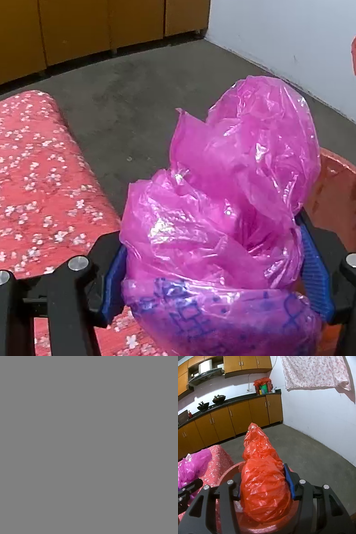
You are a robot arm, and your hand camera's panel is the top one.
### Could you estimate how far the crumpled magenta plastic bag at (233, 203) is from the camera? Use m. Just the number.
0.090

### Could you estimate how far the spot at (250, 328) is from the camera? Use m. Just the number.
0.069

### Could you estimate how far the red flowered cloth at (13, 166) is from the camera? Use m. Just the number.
0.303

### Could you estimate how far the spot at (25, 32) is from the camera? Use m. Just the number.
1.228

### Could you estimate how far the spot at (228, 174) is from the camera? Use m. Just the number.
0.089

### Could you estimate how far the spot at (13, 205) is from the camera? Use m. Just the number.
0.264

